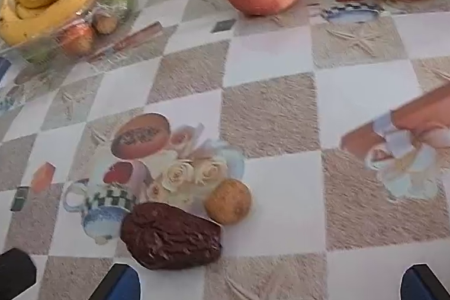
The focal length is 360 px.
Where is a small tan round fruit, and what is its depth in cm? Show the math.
Position in the image: (228, 205)
Edge pixels: (215, 221), (244, 184)
Apparent size = sqrt((244 - 215)^2 + (221 - 184)^2) = 47 px
True size ≈ 2.5 cm
Distance from the camera = focal length * true size / apparent size = 360 * 2.5 / 47 = 19.1 cm
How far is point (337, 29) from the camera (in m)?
0.262
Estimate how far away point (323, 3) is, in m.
0.295
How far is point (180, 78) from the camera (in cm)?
27.8
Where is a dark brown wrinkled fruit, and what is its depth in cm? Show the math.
Position in the image: (158, 234)
Edge pixels: (169, 269), (171, 206)
Apparent size = sqrt((171 - 169)^2 + (269 - 206)^2) = 63 px
True size ≈ 3.3 cm
Distance from the camera = focal length * true size / apparent size = 360 * 3.3 / 63 = 18.9 cm
